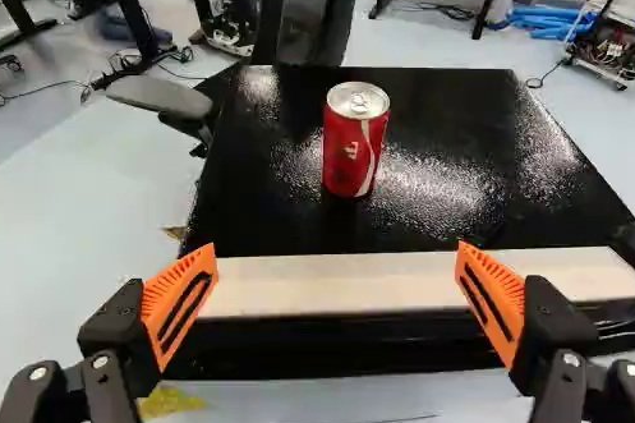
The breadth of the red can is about 5 centimetres.
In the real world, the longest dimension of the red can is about 12 centimetres.
